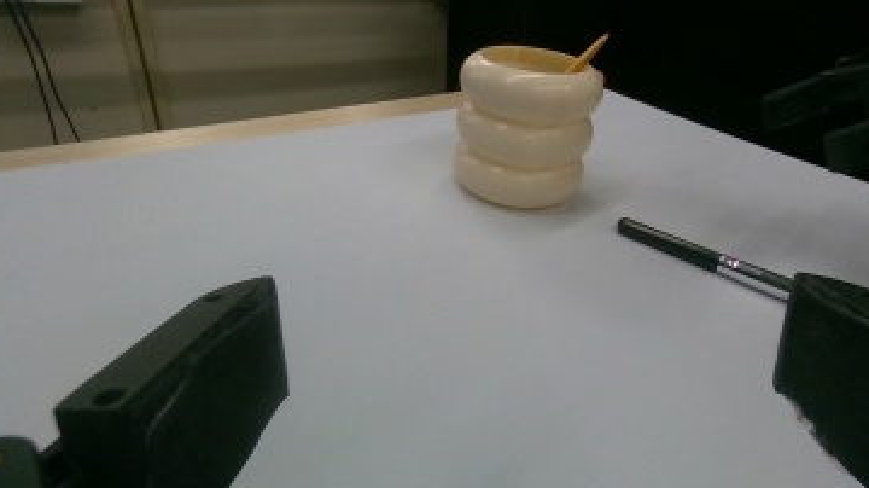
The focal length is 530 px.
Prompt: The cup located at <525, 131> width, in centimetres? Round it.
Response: Approximately 10 cm.

